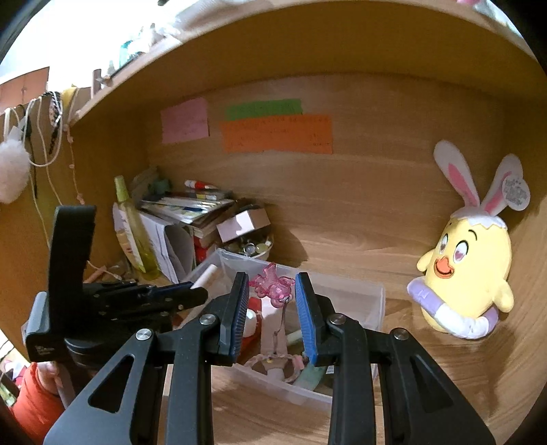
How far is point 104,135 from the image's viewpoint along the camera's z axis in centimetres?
34.8

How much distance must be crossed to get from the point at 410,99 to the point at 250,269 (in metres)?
0.365

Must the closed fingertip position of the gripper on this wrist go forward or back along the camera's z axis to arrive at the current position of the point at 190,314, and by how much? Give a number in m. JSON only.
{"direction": "forward", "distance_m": 0.065}

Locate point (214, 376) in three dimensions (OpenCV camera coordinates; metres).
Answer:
(-0.070, 0.190, 0.213)

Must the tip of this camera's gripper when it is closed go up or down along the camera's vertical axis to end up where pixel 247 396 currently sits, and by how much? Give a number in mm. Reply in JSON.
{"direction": "down", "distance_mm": 162}

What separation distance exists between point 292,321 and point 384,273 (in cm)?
20.7

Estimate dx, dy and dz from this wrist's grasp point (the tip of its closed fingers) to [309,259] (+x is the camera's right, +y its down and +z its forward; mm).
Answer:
(79, 28, 289)

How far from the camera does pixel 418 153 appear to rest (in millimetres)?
249

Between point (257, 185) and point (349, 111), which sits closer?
point (349, 111)

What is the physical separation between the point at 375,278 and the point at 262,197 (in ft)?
0.899

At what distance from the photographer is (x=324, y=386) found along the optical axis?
0.191 meters

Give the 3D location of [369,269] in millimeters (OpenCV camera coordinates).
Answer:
(193, 81, 371)

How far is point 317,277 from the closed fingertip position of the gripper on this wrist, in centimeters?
15.9

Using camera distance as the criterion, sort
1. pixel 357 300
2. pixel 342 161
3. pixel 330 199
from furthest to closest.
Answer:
pixel 330 199 → pixel 342 161 → pixel 357 300

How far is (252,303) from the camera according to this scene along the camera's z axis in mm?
317

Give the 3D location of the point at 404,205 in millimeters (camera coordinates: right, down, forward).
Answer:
(223, -36, 296)

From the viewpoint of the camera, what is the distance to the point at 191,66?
0.175m

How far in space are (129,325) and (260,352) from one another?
6.55 inches

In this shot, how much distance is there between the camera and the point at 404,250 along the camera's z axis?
326mm

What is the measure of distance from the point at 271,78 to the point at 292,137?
0.111 m

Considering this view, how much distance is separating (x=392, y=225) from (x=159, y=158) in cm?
54.3

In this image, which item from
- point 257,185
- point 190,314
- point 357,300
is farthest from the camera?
point 257,185

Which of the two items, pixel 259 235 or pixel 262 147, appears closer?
pixel 262 147

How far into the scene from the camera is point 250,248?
0.370 meters

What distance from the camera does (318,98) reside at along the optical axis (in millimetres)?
279

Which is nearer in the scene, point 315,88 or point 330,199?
point 315,88

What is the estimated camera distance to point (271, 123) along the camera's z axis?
0.330m
